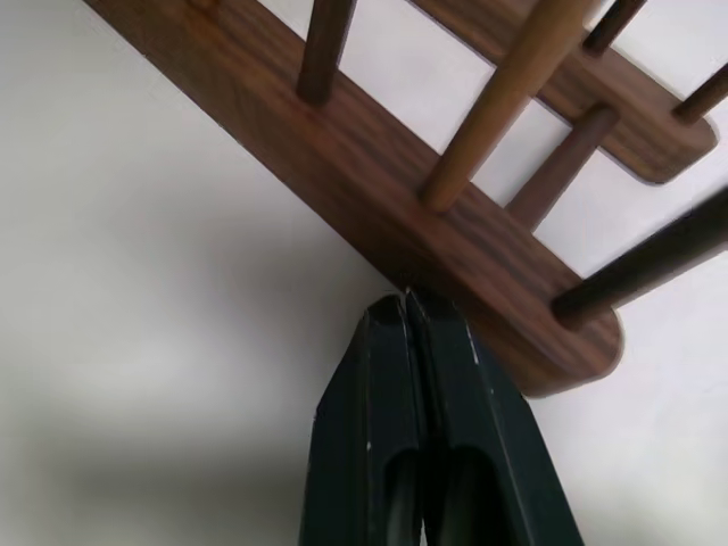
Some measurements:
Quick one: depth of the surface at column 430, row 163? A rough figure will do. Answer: 0.11 m
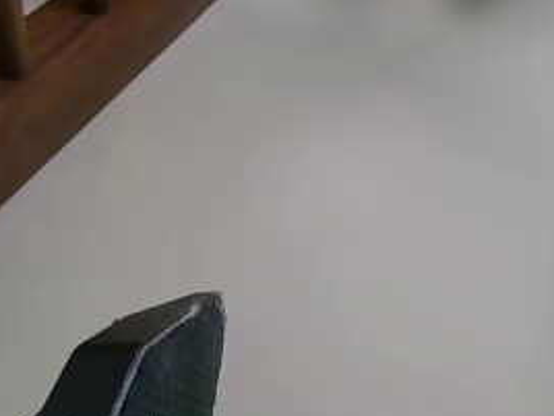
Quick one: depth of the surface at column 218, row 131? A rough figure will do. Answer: 0.23 m
